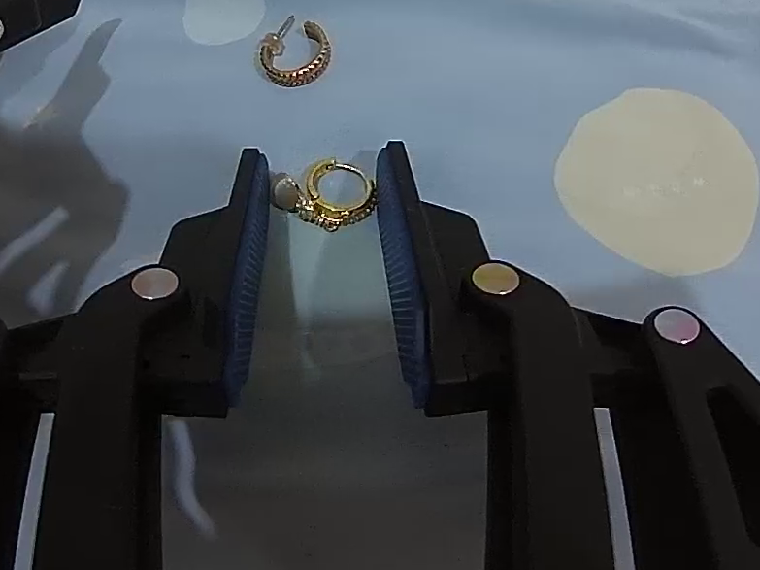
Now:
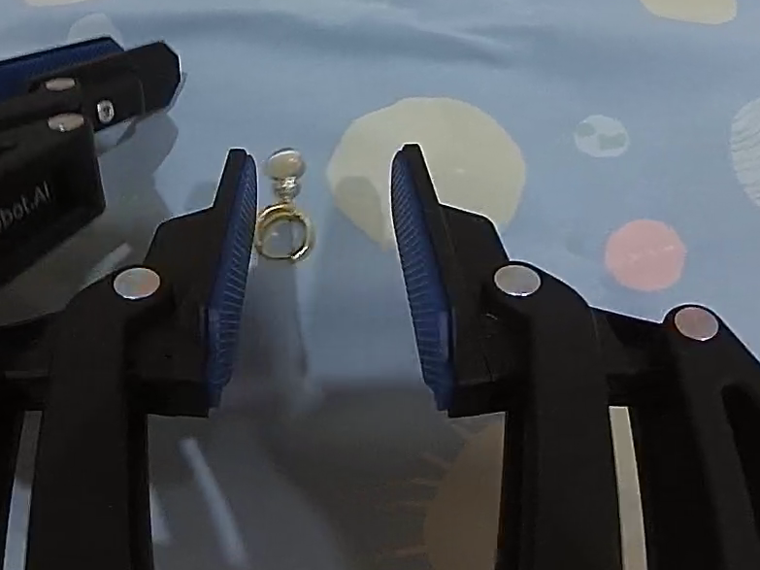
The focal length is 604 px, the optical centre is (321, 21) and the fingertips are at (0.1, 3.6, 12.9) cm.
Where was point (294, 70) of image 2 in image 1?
[504, 47]
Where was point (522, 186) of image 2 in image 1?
[758, 194]
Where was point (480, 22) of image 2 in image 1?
[698, 5]
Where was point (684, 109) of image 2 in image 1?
out of view
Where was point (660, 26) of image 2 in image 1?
out of view
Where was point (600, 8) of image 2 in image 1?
out of view
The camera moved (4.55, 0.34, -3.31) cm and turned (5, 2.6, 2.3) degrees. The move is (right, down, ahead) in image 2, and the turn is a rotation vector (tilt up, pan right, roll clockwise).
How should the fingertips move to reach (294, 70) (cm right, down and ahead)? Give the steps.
Same point in image 1: (504, 47)
Lens distortion: small
With the camera's turn undone = (504, 47) rotated by (-5, -2.6, -2.3) degrees = (478, 93)
Shift in x = 478 − 294 = 184 px
Pixels from centre = 478 − 321 = 157 px
Depth = (focal length × move right − pixels from centre × move ahead) / shift = (604 × 4.55 − 157 × (-3.31)) / 184 = (2748.2 − (-519.67)) / 184 = 3267.87 / 184 = 17.8 cm
Right of the camera = (x − centre x) × depth / focal length = (294 − 321) × 17.8 / 604 = -0.8 cm
Down from the camera = (y − centre y) × depth / focal length = (70 − 21) × 17.8 / 604 = 1.4 cm
From the fingertips = (right, down, depth) − fingertips = (-0.8, 1.4, 17.8) − (0.1, 3.6, 12.9) = (-0.9, -2.2, 4.9) cm
Would the fingertips close on that exact spot? no
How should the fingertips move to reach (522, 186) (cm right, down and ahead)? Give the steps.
Same point in image 1: (758, 194)
Lens distortion: too large to triangulate
Depth by eye ≈ 13.7 cm
Right of the camera ≈ 4.9 cm
Down from the camera ≈ 4.0 cm
From the fingertips = (right, down, depth) − fingertips = (4.9, 4.0, 13.7) − (0.1, 3.6, 12.9) = (4.8, 0.4, 0.8) cm
Would the fingertips close on that exact spot? maybe
